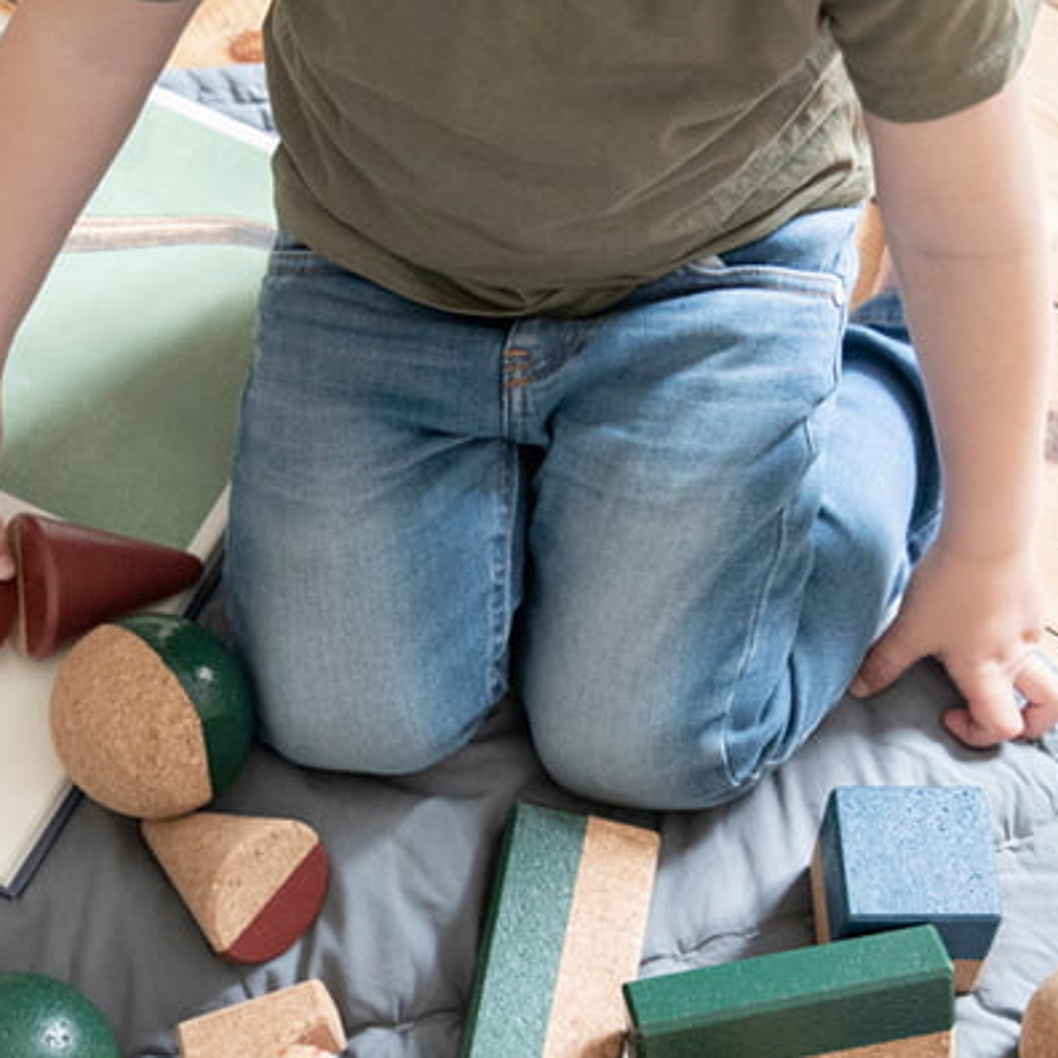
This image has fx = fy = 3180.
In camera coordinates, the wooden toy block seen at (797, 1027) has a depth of 1.23 m.
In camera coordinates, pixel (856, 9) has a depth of 1.12 m.
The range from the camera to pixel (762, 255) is 1.29 m.
